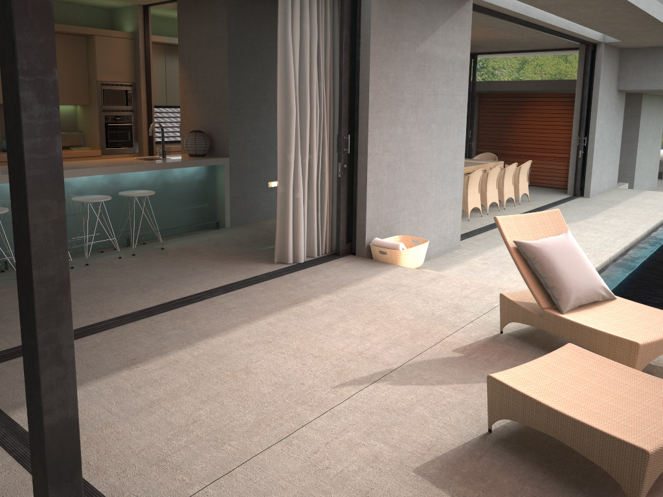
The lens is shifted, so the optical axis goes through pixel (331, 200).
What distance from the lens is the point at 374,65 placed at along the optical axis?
5790 mm

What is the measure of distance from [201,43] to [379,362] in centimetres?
523

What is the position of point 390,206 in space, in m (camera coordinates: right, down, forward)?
(0.65, 0.06, 6.32)

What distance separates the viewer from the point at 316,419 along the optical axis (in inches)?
115

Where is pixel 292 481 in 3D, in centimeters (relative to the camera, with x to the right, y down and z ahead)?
(-17, 120, 243)

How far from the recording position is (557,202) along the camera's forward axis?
11559 mm

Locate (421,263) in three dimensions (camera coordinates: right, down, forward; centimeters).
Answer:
(97, 68, 616)

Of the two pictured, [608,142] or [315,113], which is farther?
[608,142]

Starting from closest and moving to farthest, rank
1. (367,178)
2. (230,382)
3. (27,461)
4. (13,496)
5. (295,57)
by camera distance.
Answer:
1. (13,496)
2. (27,461)
3. (230,382)
4. (295,57)
5. (367,178)

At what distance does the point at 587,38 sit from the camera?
11253 mm

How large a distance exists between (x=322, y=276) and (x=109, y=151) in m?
4.41

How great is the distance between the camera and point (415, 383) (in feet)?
10.9

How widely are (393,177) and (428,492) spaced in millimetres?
4208

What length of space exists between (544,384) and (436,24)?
4.86 meters

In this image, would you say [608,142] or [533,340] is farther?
[608,142]

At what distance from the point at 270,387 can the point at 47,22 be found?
2240 millimetres

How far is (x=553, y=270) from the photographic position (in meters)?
3.81

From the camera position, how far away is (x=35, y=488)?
2020 mm

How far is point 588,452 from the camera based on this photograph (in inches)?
93.7

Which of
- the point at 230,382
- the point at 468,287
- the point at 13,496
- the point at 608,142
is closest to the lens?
the point at 13,496

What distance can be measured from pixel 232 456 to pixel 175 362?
3.54 feet

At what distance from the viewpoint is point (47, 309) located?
1.88 metres

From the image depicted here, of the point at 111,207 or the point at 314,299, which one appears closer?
the point at 314,299
